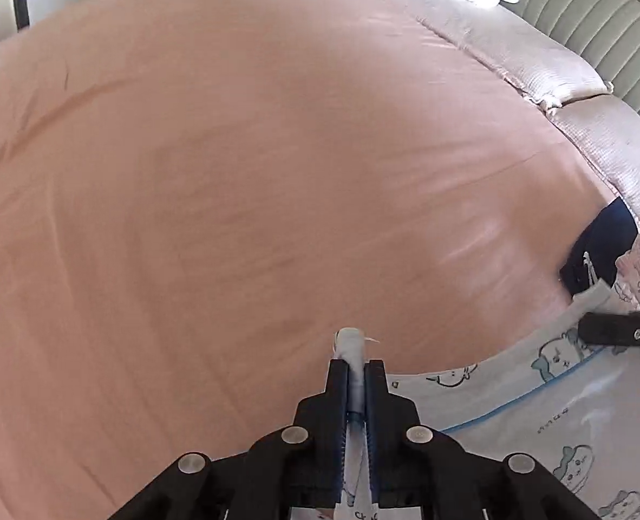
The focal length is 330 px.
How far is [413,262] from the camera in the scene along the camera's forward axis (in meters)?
0.226

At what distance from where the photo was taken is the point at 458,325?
20.8 centimetres

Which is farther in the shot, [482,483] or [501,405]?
[501,405]

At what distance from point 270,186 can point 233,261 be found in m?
0.065

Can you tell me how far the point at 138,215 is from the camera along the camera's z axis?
0.201 m

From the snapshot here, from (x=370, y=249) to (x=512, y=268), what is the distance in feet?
0.410

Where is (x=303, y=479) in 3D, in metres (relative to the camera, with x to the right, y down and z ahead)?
(-0.005, 0.053, 0.070)

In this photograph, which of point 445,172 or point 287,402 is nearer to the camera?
point 287,402

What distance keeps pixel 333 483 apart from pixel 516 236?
0.881ft

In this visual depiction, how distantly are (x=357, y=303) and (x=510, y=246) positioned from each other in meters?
0.154

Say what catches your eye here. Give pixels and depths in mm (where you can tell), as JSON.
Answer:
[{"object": "light blue pyjama garment", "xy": [549, 416], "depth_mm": 156}, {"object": "pink bed", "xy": [251, 183], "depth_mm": 232}, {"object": "padded headboard", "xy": [630, 31]}]

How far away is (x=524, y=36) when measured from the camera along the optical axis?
532mm

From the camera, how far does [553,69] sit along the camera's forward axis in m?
0.480

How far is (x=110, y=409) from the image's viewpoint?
0.469 ft

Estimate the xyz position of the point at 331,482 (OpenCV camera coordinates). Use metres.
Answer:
(0.001, 0.054, 0.069)

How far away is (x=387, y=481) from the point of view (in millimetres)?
68

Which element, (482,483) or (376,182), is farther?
(376,182)

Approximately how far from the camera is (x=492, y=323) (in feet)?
0.699
